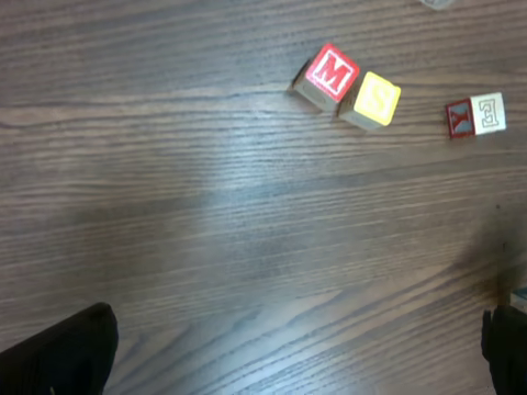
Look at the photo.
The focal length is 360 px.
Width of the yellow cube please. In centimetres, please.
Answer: about 3.4 centimeters
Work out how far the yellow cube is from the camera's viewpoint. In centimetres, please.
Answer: about 25.0 centimeters
